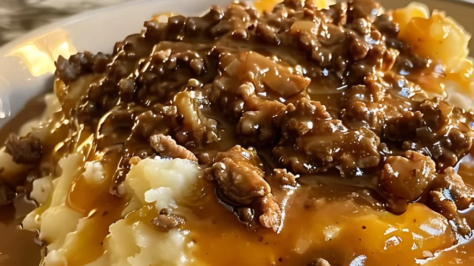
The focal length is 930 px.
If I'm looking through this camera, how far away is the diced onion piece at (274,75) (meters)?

The camera sees the diced onion piece at (274,75) at a depth of 0.321 m.

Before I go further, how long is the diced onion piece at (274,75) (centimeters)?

The length of the diced onion piece at (274,75) is about 2.2 cm.

